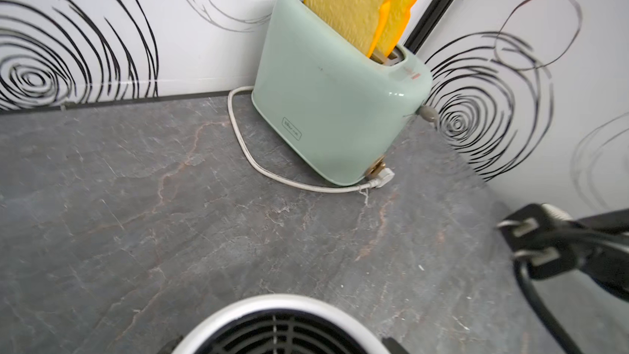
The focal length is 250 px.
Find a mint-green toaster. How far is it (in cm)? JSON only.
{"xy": [337, 103], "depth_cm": 31.0}
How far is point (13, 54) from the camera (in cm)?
28.6
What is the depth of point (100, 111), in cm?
33.4
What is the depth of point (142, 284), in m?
0.248
